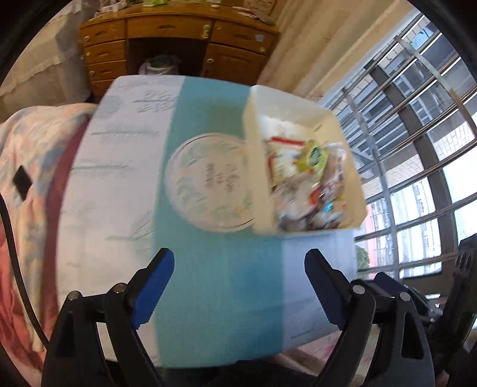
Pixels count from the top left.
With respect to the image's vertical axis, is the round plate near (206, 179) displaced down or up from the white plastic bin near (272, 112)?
Down

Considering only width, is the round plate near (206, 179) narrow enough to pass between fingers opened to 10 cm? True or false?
False

